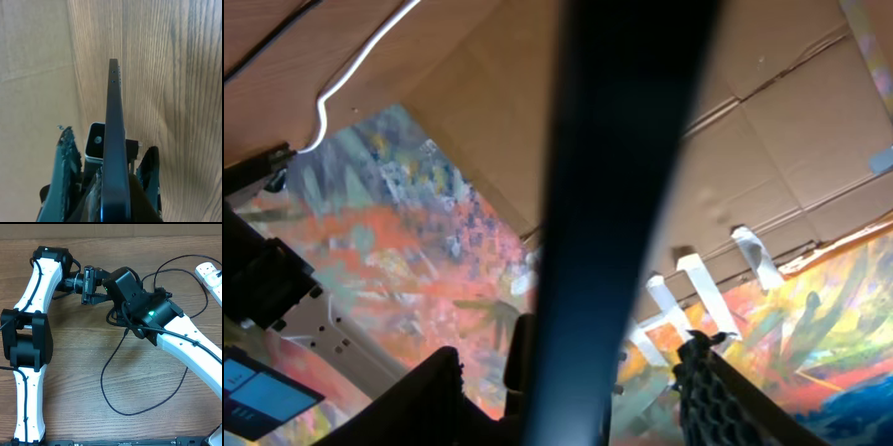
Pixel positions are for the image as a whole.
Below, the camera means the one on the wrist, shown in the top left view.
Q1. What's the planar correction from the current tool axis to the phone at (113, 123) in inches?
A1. 0 inches left, then 1 inch up

